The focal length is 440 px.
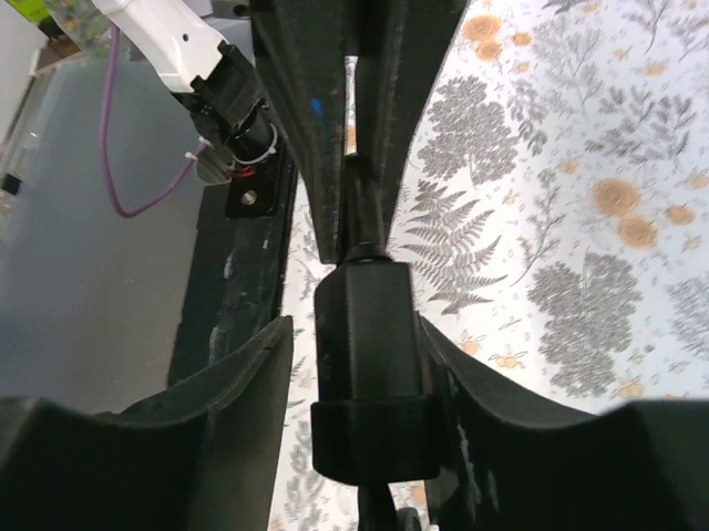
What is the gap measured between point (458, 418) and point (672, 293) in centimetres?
37.7

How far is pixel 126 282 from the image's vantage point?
0.559m

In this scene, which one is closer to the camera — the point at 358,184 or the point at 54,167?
the point at 358,184

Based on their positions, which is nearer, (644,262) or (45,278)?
(644,262)

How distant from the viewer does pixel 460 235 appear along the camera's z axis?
44.1 cm

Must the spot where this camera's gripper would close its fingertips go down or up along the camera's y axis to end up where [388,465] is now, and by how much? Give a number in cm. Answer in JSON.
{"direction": "down", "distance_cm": 2.1}

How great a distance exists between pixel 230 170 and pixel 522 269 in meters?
0.380

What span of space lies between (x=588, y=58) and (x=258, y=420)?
0.541m

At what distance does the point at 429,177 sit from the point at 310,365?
0.238 meters

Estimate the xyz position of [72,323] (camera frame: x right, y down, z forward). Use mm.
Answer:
(-368, 69, 562)

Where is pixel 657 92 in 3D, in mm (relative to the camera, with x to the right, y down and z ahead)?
(306, -180, 434)

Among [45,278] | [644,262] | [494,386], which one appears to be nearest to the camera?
[494,386]

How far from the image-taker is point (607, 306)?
1.229 feet

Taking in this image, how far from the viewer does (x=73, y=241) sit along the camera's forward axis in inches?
24.48

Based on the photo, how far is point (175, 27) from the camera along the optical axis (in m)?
0.395

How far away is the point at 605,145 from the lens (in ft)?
1.412

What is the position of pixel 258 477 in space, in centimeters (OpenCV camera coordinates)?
(-2.1, 4.6, 9.6)

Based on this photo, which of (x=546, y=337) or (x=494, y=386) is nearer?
(x=494, y=386)

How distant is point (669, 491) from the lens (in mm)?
32

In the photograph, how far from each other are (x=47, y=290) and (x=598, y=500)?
0.721m

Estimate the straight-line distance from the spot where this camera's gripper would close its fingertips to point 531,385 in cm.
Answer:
27.9

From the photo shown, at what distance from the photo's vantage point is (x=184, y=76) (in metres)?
0.414

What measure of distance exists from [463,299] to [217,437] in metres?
0.370

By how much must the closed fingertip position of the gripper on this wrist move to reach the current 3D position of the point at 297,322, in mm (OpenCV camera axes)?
(-59, 36, 310)

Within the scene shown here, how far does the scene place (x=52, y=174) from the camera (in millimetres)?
701

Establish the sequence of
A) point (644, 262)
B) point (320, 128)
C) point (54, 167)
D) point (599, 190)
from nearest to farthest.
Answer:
point (320, 128)
point (644, 262)
point (599, 190)
point (54, 167)

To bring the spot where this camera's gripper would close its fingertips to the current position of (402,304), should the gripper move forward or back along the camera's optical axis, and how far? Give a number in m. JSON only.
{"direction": "back", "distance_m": 0.049}
